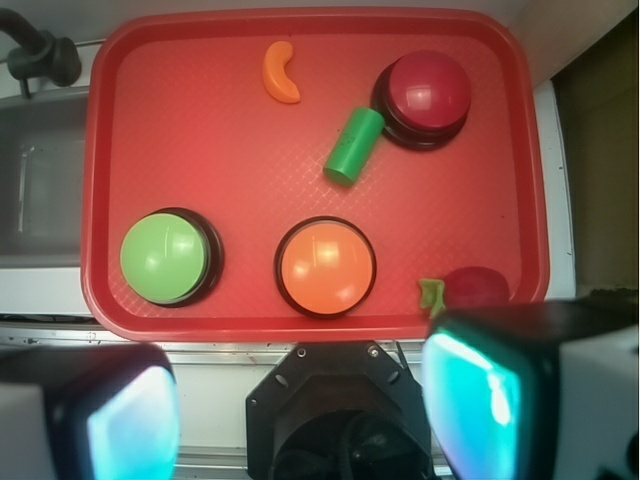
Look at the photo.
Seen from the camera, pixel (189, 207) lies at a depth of 292 millimetres.
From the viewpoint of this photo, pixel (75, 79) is 304 millimetres away.
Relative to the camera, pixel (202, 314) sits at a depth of 285 millimetres.
